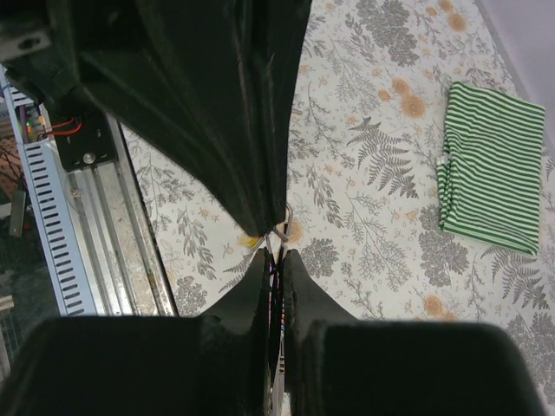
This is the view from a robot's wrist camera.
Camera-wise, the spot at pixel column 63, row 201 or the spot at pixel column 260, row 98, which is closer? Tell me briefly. The spot at pixel column 260, row 98, it seems.
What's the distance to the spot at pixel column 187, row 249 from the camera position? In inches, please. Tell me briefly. Roughly 18.4 inches.
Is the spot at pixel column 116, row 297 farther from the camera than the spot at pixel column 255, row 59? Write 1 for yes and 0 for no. 1
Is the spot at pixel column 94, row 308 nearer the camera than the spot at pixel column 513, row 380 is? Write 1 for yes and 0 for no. 0
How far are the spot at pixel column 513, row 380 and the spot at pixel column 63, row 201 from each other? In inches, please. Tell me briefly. roughly 20.6 inches
